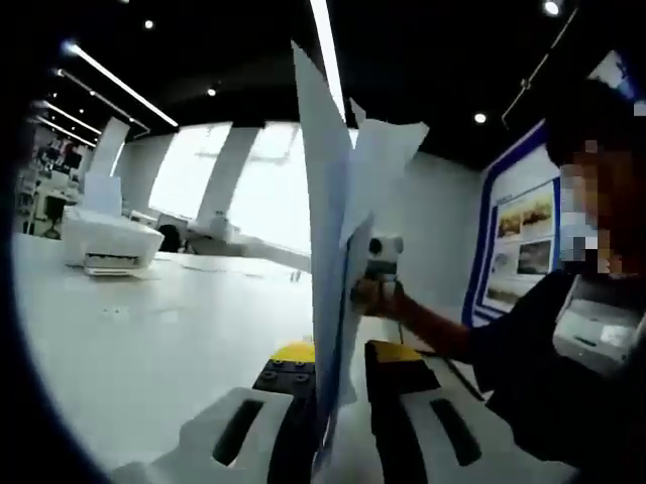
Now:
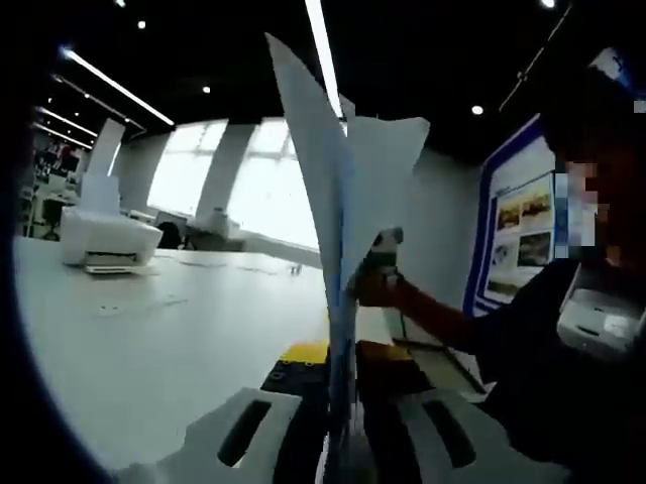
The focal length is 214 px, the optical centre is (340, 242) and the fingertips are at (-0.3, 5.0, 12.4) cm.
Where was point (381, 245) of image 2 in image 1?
[381, 254]
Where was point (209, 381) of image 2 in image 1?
[207, 385]
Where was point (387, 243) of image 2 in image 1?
[387, 252]
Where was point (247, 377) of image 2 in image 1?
[245, 382]
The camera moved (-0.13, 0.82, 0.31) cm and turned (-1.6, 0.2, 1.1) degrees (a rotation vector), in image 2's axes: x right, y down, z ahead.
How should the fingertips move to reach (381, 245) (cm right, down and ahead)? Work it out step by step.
Same point in image 1: (381, 254)
Lens distortion: small
Corrected for the turn = (381, 254) rotated by (1.6, -0.2, -1.1) degrees = (380, 247)
Shift in y = 247 - 245 = 2 px, too small to triangulate
Depth: about 34.1 cm
Right of the camera = (x - centre x) * depth / focal length = (381 - 340) * 34.1 / 214 = 6.5 cm
Down from the camera = (y - centre y) * depth / focal length = (245 - 242) * 34.1 / 214 = 0.5 cm
From the fingertips = (right, down, depth) - fingertips = (6.5, 0.5, 34.1) - (-0.3, 5.0, 12.4) = (6.8, -4.5, 21.7) cm
If I closed now, would that point be between the fingertips? no
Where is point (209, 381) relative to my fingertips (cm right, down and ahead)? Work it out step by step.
Same point in image 1: (207, 385)
Lens distortion: too large to triangulate
Depth: about 21.8 cm
Right of the camera: about -19.4 cm
Down from the camera: about 20.5 cm
From the fingertips = (right, down, depth) - fingertips = (-19.4, 20.5, 21.8) - (-0.3, 5.0, 12.4) = (-19.1, 15.5, 9.4) cm
If I closed now, would that point be between the fingertips? no
